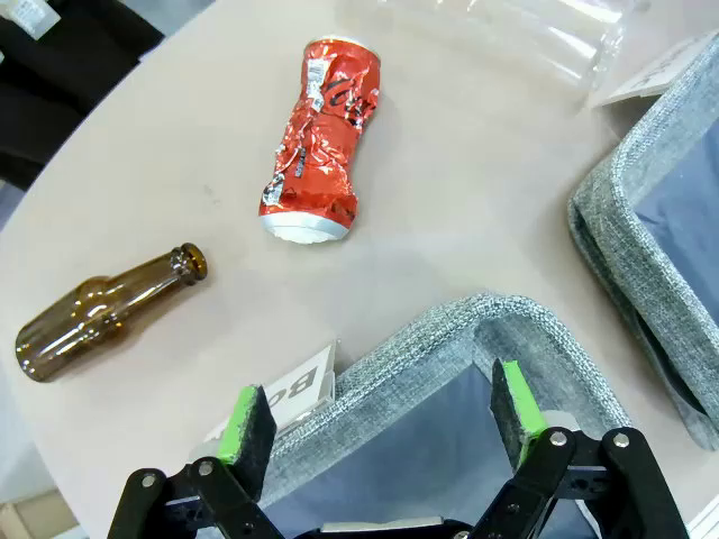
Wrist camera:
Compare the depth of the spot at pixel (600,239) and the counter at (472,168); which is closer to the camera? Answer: Going with the spot at pixel (600,239).
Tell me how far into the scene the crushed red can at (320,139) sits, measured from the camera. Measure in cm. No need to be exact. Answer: Close to 23 cm.
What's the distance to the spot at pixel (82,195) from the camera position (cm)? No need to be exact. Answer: 31 cm.
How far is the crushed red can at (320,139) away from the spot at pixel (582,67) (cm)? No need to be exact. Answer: That's roughly 21 cm.
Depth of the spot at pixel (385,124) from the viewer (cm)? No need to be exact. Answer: That's 27 cm.
